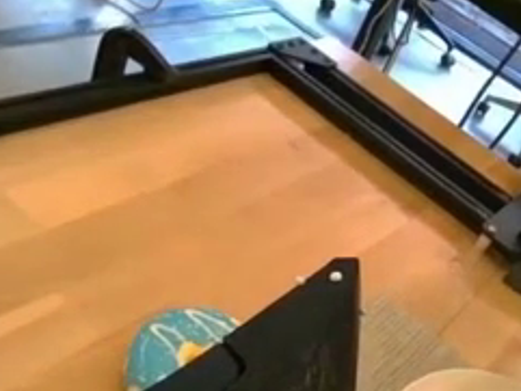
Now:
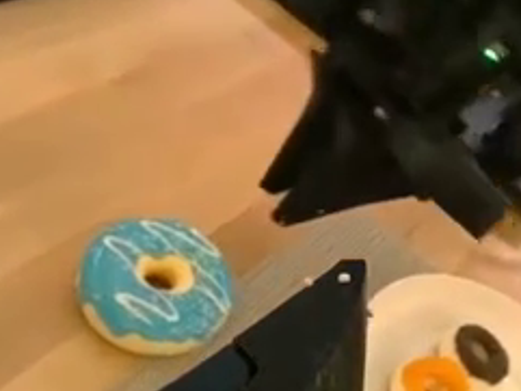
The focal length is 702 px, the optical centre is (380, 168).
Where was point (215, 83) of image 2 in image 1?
[261, 187]
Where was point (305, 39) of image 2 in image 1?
[347, 148]
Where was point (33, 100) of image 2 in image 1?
[97, 204]
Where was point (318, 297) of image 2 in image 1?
on the gripper
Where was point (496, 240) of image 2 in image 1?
out of view
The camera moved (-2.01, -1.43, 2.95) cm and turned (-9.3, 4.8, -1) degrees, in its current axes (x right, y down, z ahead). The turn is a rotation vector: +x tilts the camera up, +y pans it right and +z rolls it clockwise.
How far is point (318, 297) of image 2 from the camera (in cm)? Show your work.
Same point in image 1: it moves with the camera, so can't triangulate
Depth by eye ≈ 8.9 cm
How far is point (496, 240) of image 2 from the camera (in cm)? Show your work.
Same point in image 1: out of view, so can't triangulate
Depth by eye ≈ 61.6 cm
